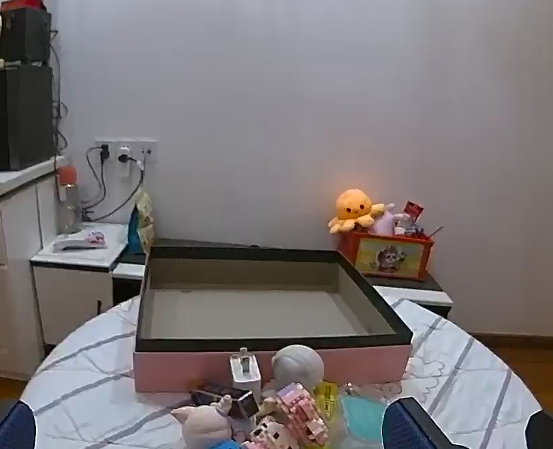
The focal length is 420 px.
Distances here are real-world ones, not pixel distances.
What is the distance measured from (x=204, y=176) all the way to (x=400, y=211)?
0.788 metres

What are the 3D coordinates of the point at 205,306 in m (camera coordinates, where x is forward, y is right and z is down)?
(0.519, -0.089, 0.104)

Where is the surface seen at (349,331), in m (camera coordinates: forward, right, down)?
(0.503, 0.092, 0.129)

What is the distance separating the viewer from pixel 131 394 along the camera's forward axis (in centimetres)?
34.5

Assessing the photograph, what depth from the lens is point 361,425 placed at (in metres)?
0.297

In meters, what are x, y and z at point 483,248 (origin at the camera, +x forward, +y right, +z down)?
(1.725, 0.937, 0.078)

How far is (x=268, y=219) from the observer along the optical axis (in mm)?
1637

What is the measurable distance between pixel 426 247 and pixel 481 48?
34.57 inches

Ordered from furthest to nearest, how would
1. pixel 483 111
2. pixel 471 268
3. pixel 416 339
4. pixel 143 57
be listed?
pixel 471 268 > pixel 483 111 > pixel 143 57 > pixel 416 339

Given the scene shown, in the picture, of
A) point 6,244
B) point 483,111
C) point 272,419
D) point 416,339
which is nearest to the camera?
point 272,419

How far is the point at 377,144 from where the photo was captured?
5.197 ft

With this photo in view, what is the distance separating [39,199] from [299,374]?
128.5cm

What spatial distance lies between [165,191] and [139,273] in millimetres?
407

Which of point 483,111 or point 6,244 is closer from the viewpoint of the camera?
point 6,244

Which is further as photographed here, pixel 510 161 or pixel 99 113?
pixel 510 161

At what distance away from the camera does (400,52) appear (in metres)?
1.490

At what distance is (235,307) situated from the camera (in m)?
0.529

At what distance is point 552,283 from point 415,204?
940 millimetres

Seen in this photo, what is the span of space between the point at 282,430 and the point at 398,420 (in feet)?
0.740

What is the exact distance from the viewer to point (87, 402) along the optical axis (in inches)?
12.66

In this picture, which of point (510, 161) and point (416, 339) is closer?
point (416, 339)

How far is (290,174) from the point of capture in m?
1.598

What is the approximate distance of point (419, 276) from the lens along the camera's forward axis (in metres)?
1.501
